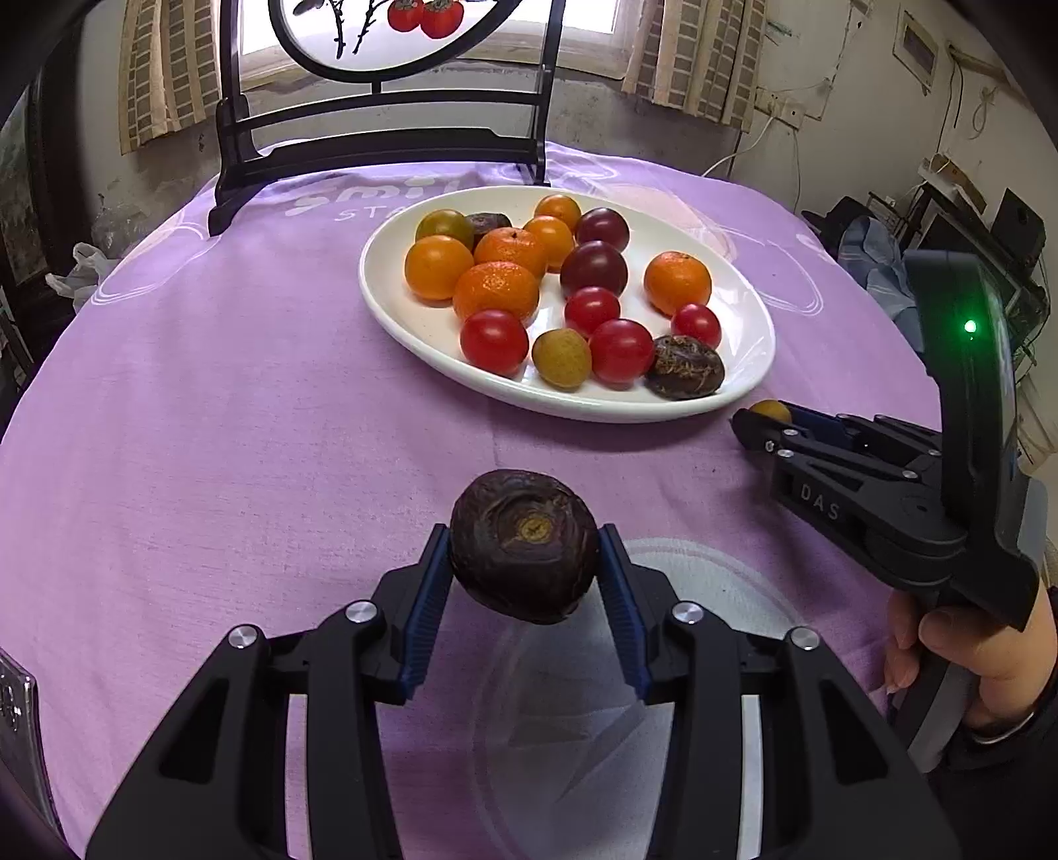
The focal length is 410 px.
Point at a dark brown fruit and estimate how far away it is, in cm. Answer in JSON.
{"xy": [523, 544], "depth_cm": 10.4}
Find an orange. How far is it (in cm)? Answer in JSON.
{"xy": [678, 279], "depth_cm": 22.2}
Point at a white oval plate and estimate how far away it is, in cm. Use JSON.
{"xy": [380, 270], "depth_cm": 20.8}
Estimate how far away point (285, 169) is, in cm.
32.0
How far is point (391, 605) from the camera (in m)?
0.081
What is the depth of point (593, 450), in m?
0.180
